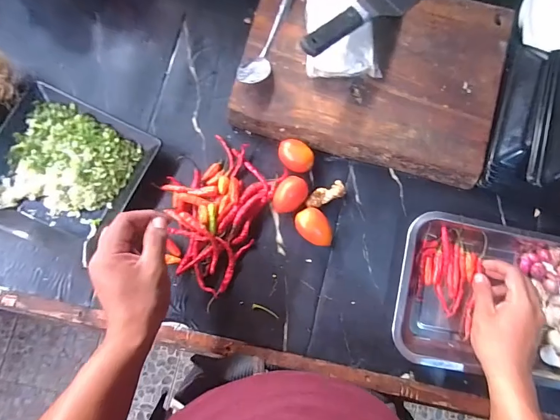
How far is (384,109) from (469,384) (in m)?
0.410

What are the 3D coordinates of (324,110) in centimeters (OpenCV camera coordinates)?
(6.6, -14.2, 50.1)

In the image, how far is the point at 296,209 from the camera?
0.504 meters

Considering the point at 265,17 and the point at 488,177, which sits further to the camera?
the point at 265,17

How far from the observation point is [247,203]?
498mm

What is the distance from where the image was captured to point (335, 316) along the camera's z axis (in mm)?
488

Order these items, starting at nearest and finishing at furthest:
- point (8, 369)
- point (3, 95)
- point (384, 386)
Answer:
point (384, 386) < point (3, 95) < point (8, 369)

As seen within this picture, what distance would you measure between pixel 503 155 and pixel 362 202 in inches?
8.17

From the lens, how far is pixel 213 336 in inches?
19.46

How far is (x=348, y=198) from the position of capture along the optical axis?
515mm

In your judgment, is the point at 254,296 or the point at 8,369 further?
the point at 8,369

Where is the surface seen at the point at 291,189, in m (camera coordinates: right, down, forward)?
(0.018, -0.028, 0.486)

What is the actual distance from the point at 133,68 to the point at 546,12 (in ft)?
2.060

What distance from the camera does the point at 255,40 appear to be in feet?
1.725

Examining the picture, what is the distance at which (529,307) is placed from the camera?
1.261 ft

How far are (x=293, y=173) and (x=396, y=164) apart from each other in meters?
0.149

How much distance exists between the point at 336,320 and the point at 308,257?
97mm

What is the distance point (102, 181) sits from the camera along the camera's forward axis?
508 mm

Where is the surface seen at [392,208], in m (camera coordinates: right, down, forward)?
(0.168, -0.002, 0.503)

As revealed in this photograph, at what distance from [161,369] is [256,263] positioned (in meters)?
0.989

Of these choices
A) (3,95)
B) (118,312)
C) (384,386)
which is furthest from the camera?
(3,95)

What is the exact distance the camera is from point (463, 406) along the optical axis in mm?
459

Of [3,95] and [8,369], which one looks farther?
[8,369]
